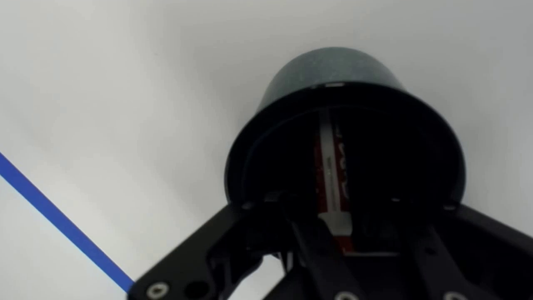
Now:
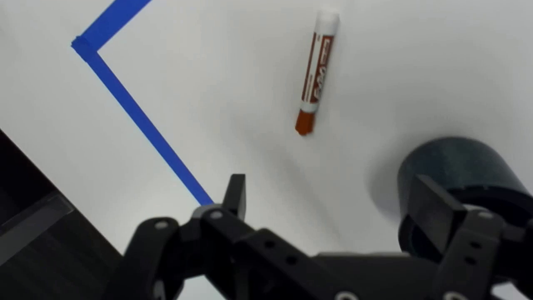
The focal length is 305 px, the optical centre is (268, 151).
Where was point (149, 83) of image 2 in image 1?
out of view
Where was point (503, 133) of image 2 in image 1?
[400, 43]
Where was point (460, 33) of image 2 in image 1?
out of view
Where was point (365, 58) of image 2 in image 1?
out of view
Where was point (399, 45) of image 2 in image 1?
out of view
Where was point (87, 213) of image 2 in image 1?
out of view
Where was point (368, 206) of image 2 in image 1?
hidden
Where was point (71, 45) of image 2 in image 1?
out of view
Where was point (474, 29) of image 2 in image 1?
out of view
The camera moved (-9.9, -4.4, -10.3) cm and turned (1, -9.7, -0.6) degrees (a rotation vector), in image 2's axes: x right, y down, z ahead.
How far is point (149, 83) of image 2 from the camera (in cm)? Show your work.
In image 1: out of view, so can't triangulate
Depth by eye ≈ 35.5 cm
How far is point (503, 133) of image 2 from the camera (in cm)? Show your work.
In image 1: (400, 43)
Lens distortion: small
Without the rotation = (400, 43) rotated by (-1, 9.7, 0.6) degrees = (467, 41)
Disparity in y = 41 - 133 = -92 px
Pixels from centre = 41 - 151 = -110 px
Depth = (focal length × move down - pixels from centre × move ahead) / disparity = (305 × (-4.4) - (-110) × (-10.3)) / (-92) = (-1342 - 1133) / (-92) = -2475 / (-92) = 26.9 cm
